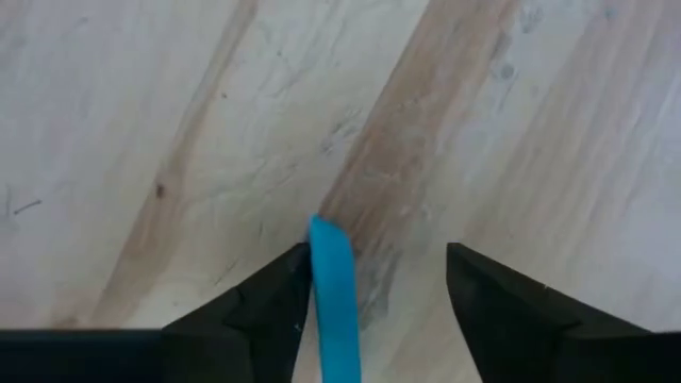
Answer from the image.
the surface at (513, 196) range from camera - 9.5 cm.
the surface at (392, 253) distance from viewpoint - 9.4 cm.
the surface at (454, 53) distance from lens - 8.7 cm.
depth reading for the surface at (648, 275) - 10.3 cm.
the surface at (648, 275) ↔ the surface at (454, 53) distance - 8.9 cm.
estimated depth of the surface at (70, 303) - 9.2 cm.
